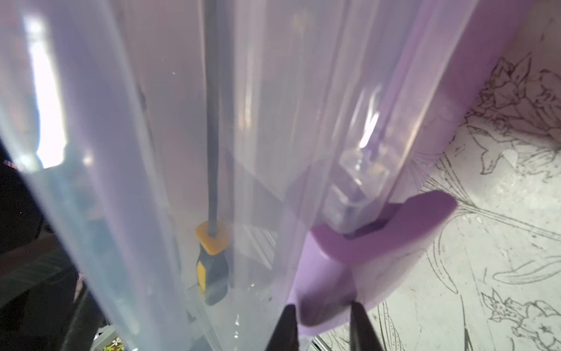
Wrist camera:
Depth comparison of point column 23, row 255 and point column 495, row 287: the farther is point column 495, row 287.
Looking through the camera, point column 51, row 262 is about 0.112 m away.
Point column 493, row 285 is at a depth of 0.134 m.
The picture puts point column 487, row 168 at a depth of 0.117 m.
Point column 16, row 323 is at a depth of 0.136 m.
Relative to the camera, point column 516, row 233 sits at a depth of 0.117 m.
The distance from point column 51, row 262 to point column 16, row 323 is 0.044 m.
